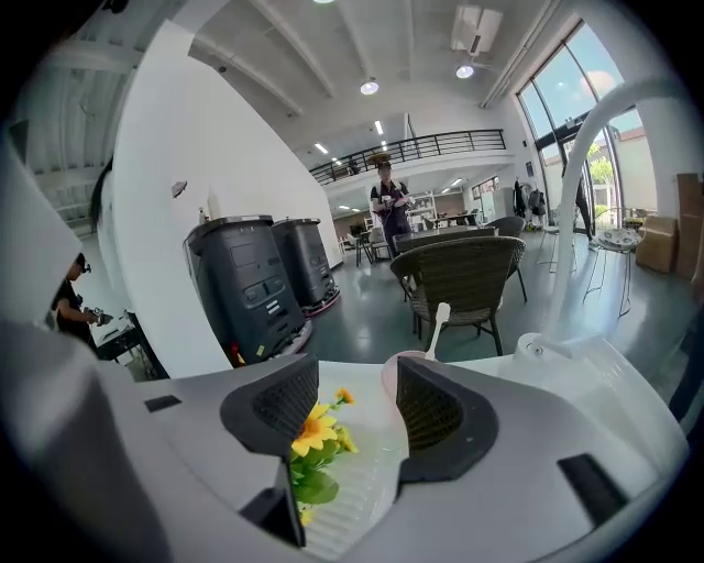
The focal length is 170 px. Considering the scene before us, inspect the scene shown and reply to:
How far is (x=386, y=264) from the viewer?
11.804 feet

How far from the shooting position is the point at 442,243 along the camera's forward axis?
0.42m

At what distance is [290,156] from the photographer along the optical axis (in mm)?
2749

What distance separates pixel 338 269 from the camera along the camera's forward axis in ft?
13.12

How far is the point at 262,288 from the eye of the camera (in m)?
1.02

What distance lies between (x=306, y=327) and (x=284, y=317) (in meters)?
0.27

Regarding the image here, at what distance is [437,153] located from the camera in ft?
14.22

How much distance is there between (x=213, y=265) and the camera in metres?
0.80

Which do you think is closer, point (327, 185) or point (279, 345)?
point (279, 345)

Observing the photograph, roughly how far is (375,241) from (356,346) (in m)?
2.58

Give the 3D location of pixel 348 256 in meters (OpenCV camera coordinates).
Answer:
(-0.218, -0.631, 5.233)

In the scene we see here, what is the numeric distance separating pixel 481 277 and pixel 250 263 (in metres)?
1.18

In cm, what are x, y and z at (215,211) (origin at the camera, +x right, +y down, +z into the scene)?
(-110.5, -51.3, 103.1)

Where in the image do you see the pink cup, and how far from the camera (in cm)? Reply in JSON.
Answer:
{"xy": [391, 373], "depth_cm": 19.6}

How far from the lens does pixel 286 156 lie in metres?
2.58

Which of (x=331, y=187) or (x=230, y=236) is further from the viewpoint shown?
(x=331, y=187)

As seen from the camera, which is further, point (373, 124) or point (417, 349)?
point (373, 124)

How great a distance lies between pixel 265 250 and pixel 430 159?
569.1cm
